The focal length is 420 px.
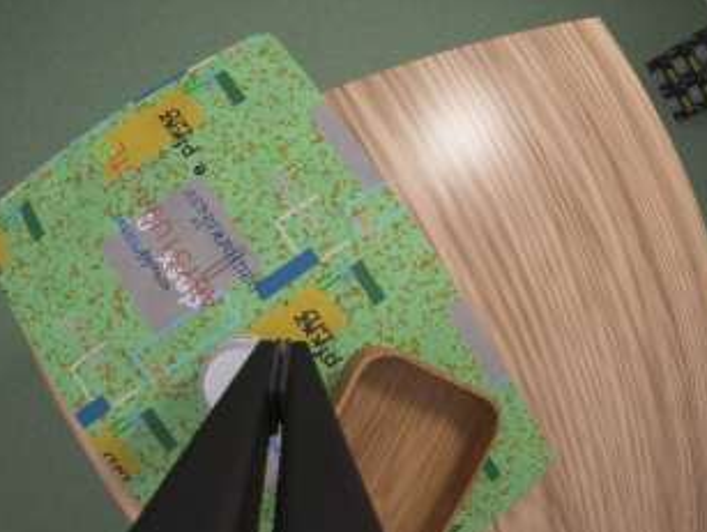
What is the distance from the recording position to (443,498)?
1.248 ft

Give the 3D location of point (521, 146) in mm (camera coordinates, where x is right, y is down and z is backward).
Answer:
(204, -145, -467)

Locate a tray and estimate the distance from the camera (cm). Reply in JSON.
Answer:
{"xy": [413, 445], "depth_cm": 38.8}

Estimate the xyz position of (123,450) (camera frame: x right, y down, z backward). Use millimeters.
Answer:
(-215, 172, -324)

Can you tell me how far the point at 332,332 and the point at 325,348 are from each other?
0.054ft

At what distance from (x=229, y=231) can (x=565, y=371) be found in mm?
407

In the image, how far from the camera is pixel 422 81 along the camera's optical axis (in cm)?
44.4

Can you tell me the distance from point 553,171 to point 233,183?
37.6 cm

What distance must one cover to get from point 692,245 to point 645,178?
0.154m

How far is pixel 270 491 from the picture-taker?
13.88 inches

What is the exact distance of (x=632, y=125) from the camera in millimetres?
533

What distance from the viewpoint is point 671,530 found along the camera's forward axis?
0.485 metres

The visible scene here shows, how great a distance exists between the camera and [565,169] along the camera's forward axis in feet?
1.576

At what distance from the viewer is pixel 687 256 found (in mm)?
535

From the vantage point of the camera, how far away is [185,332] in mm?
353
